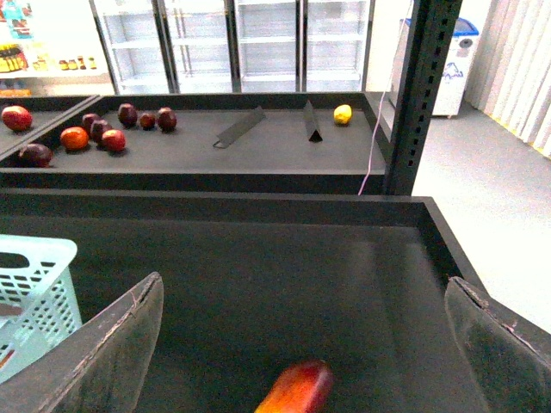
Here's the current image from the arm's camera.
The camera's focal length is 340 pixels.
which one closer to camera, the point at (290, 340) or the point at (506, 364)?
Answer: The point at (506, 364)
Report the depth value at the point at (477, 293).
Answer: 88 mm
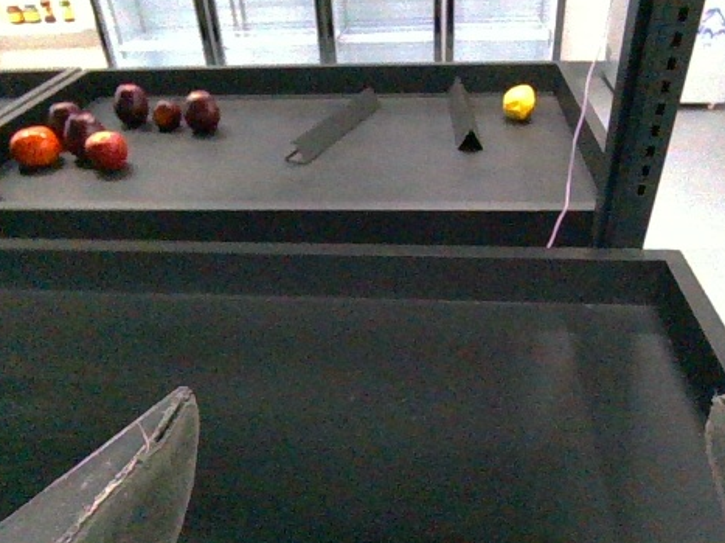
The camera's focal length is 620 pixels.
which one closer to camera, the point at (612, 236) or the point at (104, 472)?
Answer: The point at (104, 472)
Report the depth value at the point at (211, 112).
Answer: 1331 mm
